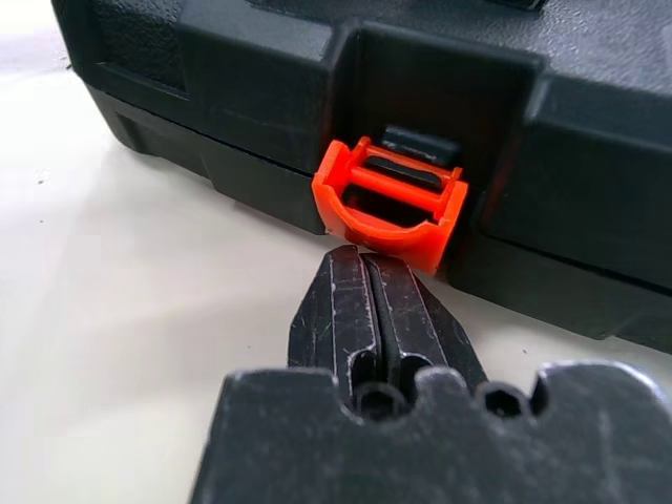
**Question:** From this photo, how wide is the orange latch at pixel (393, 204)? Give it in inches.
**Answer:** 1.1 in

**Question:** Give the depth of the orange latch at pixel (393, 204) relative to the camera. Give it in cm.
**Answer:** 8.5 cm

